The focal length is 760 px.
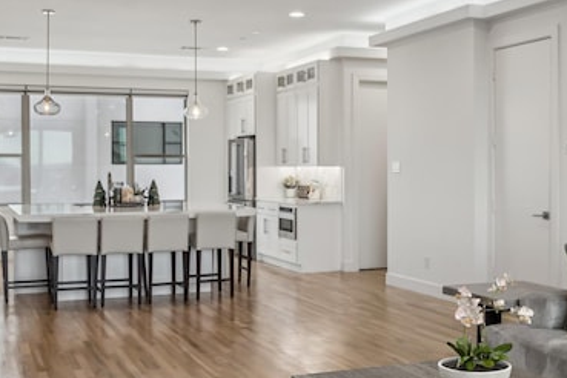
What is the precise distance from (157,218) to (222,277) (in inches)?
53.5

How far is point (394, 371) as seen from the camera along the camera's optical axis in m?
3.12

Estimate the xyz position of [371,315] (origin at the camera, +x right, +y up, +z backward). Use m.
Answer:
(0.79, -1.14, -6.82)

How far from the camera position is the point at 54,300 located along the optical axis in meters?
7.35

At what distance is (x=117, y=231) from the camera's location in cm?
743

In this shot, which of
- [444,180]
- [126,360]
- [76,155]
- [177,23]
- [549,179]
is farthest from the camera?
[76,155]

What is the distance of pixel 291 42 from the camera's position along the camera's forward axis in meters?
10.3

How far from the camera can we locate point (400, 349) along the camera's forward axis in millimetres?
5540

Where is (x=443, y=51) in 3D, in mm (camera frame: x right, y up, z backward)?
(1589, 1367, -7493)

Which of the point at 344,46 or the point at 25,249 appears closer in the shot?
the point at 25,249

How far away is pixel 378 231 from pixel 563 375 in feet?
21.1

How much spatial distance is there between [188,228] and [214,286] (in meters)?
1.01

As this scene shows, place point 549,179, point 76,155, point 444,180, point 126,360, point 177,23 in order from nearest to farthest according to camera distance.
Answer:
point 126,360
point 549,179
point 444,180
point 177,23
point 76,155

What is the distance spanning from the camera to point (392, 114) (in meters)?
8.45

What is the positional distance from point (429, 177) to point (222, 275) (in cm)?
260

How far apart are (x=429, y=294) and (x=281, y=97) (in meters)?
4.10

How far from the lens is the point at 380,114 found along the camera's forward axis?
32.3ft

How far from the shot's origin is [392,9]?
315 inches

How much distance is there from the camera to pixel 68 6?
792 cm

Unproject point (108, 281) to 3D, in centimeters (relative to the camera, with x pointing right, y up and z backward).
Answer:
(-181, -96, -798)

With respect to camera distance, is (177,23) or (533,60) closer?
(533,60)

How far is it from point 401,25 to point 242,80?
148 inches
